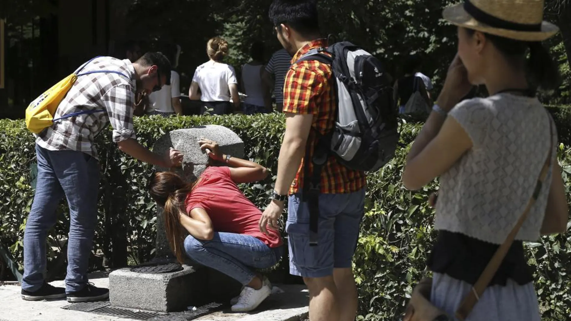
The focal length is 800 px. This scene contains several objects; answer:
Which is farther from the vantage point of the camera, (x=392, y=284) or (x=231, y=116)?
(x=231, y=116)

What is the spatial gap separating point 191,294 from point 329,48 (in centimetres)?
209

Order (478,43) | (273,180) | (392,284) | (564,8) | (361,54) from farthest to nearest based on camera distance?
(564,8), (273,180), (392,284), (361,54), (478,43)

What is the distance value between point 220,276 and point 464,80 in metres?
3.21

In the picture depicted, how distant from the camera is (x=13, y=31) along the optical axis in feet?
58.3

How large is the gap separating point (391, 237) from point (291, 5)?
1.58m

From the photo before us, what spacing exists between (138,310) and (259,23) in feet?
28.9

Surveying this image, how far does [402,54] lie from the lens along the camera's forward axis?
2392 cm

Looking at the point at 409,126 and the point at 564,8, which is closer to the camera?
the point at 409,126

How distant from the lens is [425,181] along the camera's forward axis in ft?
7.55

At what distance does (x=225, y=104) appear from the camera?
9.38 meters

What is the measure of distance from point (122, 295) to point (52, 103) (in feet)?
4.43

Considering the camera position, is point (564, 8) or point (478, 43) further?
point (564, 8)

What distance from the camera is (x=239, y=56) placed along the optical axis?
26984 millimetres

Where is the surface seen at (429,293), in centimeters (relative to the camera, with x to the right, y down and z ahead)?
(43, 39, 236)

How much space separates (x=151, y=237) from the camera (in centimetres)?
606

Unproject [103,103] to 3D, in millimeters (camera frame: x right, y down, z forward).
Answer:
(-1173, -368, 5129)

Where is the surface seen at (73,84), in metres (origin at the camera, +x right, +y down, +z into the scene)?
(-1.41, -0.50, 5.27)

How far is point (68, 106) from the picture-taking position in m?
5.17

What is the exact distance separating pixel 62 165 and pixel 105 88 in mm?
595

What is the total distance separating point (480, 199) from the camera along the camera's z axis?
7.26ft

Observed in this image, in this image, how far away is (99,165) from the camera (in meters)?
5.56

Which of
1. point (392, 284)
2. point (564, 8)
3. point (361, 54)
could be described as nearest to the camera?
point (361, 54)
